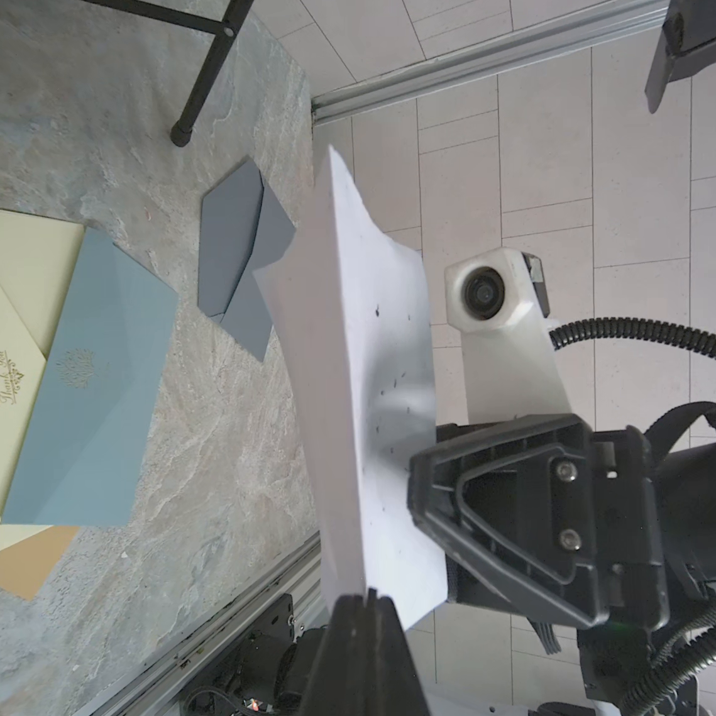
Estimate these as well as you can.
<question>How far into the scene is the matte blue-grey envelope at [73, 485], counting from the camera?</question>
<answer>33.8 cm.</answer>
<question>Ignore everything else; how wide is the matte blue-grey envelope at [73, 485]?</question>
<answer>9.5 cm.</answer>
